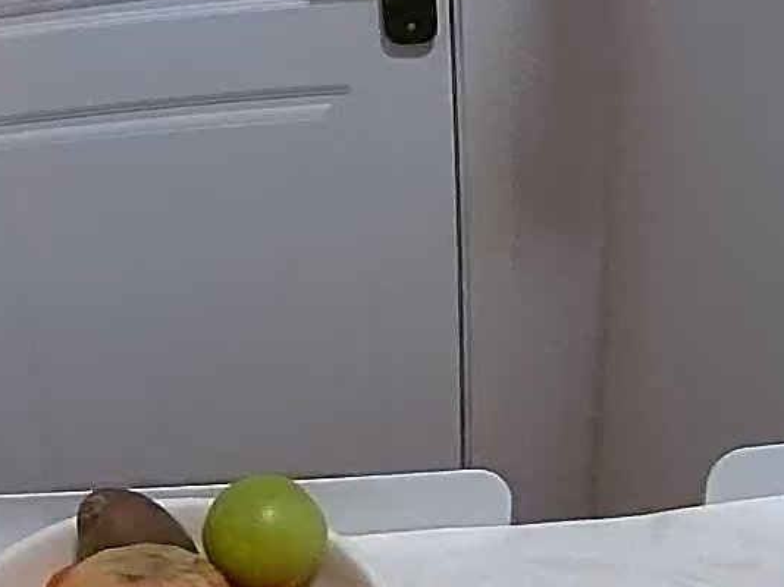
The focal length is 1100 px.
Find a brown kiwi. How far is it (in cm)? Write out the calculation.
Pixel: (116, 518)
Edge pixels: (77, 525), (174, 518)
Apparent size = √((174 − 77)² + (525 − 518)²) = 97 px
Physical size ≈ 4.4 cm
Depth = focal length × physical size / apparent size = 1100 × 4.4 / 97 = 49.9 cm
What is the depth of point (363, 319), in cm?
143.4
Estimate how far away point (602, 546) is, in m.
0.522
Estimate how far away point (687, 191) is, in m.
1.041
